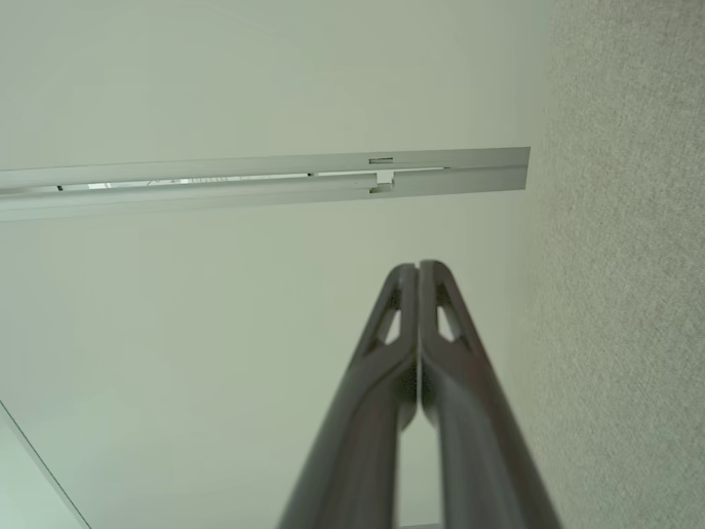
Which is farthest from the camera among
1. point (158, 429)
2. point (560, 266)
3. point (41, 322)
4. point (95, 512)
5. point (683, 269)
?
point (95, 512)

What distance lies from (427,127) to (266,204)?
27.2 cm

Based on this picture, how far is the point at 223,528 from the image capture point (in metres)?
1.316

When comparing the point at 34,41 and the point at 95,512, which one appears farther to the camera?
the point at 95,512

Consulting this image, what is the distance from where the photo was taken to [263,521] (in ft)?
4.240

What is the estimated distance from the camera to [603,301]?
10.32 inches

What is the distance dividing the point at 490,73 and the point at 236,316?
0.582 metres

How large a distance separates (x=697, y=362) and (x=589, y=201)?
114mm

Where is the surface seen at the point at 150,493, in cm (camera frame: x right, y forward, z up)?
(-45.9, 122.2, -52.2)

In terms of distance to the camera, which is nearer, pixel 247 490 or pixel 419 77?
pixel 419 77

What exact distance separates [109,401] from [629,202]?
105.4cm

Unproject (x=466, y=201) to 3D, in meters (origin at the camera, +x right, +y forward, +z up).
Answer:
(0.179, 0.779, 0.098)

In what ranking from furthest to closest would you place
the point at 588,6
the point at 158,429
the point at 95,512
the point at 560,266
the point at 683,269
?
the point at 95,512, the point at 158,429, the point at 560,266, the point at 588,6, the point at 683,269

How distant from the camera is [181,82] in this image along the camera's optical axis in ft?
2.244

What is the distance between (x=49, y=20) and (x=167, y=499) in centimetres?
104.0

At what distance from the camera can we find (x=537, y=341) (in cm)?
39.1

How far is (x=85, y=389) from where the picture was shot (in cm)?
102.4

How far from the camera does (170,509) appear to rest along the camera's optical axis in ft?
4.148

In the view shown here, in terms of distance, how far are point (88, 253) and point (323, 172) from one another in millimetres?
399

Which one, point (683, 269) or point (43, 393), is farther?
point (43, 393)

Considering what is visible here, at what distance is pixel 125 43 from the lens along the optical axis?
2.148 feet

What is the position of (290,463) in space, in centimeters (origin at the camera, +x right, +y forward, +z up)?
(-13.3, 115.4, -43.8)

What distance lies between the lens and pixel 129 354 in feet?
3.172
